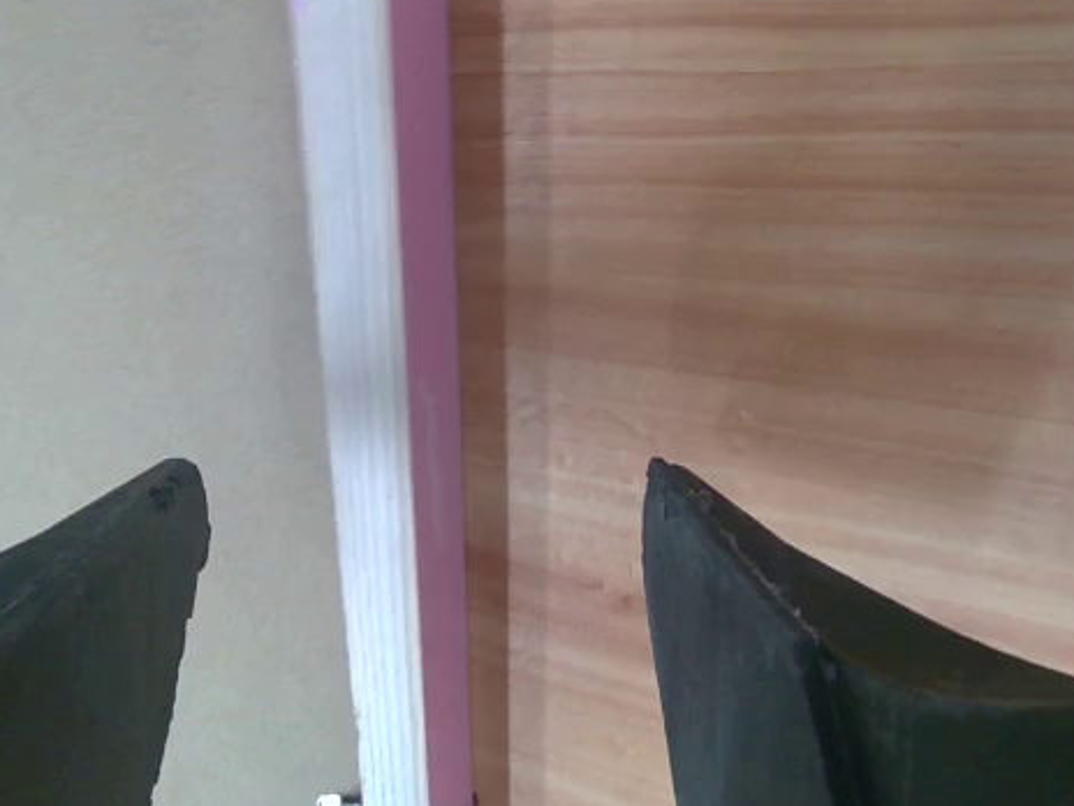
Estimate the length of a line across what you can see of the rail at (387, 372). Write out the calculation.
Real size ~ 2.3 cm
Opposite edges: (324, 375), (460, 369)
Size in pixels = sqrt((460 - 324)**2 + (375 - 369)**2) = 136 px
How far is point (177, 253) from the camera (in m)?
0.188
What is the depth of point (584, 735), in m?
0.193
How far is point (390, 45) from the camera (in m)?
0.138
